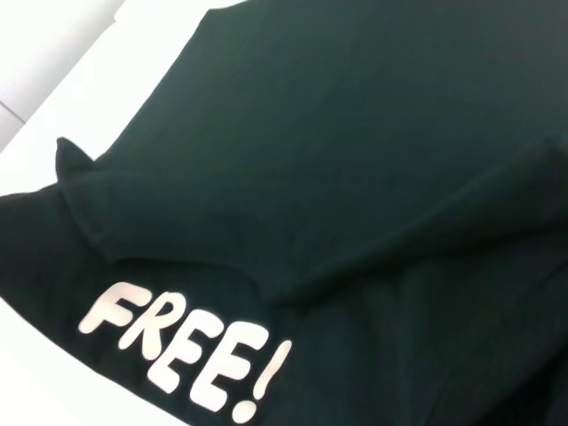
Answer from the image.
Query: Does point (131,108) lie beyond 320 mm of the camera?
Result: Yep
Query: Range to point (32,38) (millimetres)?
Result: Approximately 876 mm
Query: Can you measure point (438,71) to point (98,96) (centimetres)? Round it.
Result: Approximately 50 cm
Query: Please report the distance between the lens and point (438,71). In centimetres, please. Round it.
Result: Approximately 39 cm
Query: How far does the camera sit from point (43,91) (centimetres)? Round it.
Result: Approximately 91 cm
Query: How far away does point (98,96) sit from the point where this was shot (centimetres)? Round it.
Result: Approximately 73 cm
